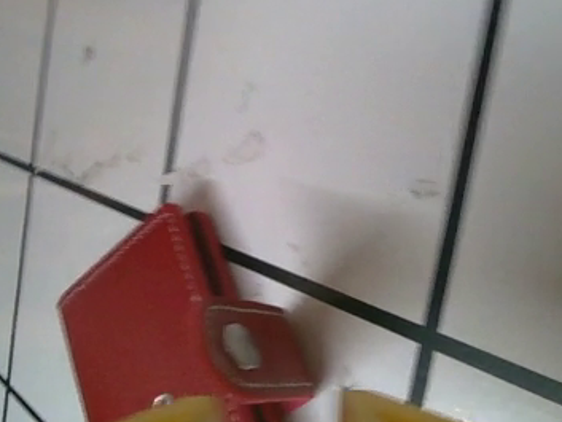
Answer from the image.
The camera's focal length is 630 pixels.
> Say which is nearer to the lens: the holder at (144, 324) or the point at (32, 102).
the holder at (144, 324)
> Say which is nearer to the lens: the point at (405, 371) or the point at (155, 287).
the point at (405, 371)
> Say which is nearer to the lens: the point at (236, 140) or the point at (242, 312).
the point at (242, 312)
> Say which is nearer to the lens: the point at (341, 134) or the point at (214, 23).
the point at (341, 134)
> Estimate the distance that separates the point at (242, 312) and the point at (214, 23). Round it.
9 cm
> Not the pixel distance, the real one: how far is the point at (32, 102) from the holder at (144, 324)? Round it.
14 cm
> What's the length of the vector from the point at (341, 134) to the point at (155, 287)? Round it.
7 cm
